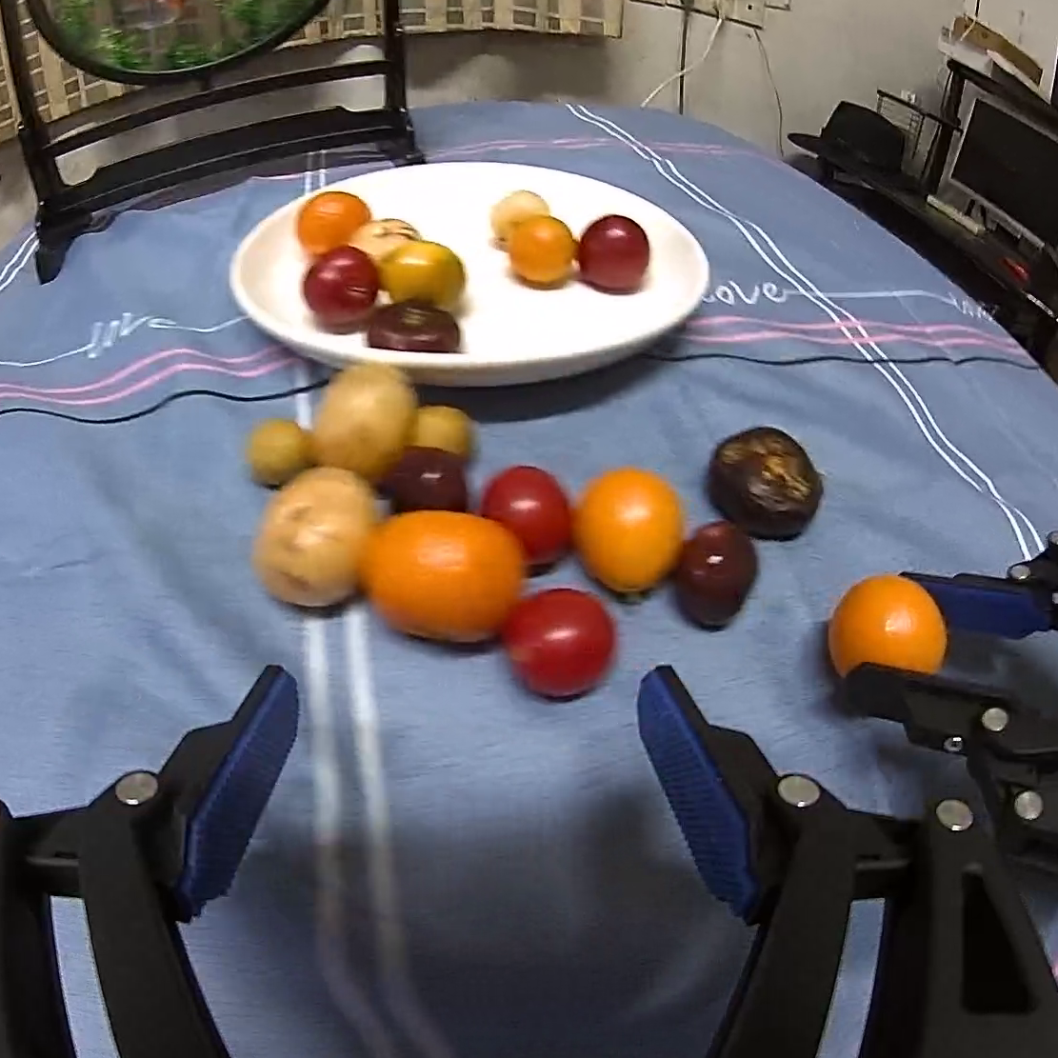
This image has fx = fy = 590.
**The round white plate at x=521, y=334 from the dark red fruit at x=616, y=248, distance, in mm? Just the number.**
73

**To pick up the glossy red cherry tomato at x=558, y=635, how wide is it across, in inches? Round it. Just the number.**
1

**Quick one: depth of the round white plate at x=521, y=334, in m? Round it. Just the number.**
0.27

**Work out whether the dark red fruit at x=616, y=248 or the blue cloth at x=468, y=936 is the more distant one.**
dark red fruit

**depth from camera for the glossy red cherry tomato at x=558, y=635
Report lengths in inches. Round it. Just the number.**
6

